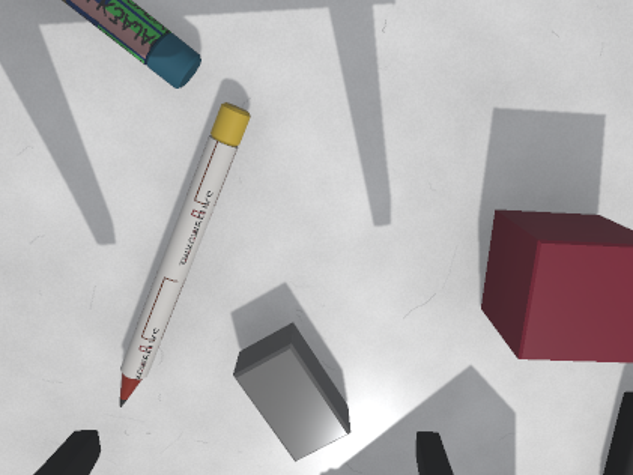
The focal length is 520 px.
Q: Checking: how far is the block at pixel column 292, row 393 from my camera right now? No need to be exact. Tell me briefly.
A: It's about 0.18 metres away.
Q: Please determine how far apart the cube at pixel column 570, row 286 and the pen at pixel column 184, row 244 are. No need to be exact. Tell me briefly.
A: It's about 0.12 metres.
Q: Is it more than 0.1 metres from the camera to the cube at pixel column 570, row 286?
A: yes
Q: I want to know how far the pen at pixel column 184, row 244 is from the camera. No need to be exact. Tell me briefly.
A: 0.17 metres or so.
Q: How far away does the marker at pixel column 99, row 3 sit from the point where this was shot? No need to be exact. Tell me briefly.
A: Around 0.15 metres.
